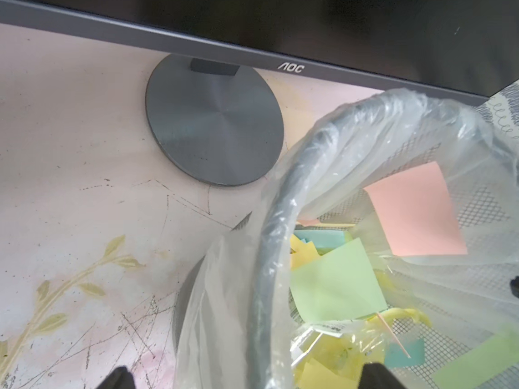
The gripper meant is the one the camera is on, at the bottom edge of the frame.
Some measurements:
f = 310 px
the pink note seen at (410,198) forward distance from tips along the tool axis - 14 centimetres
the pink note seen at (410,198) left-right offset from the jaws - Right 12 centimetres
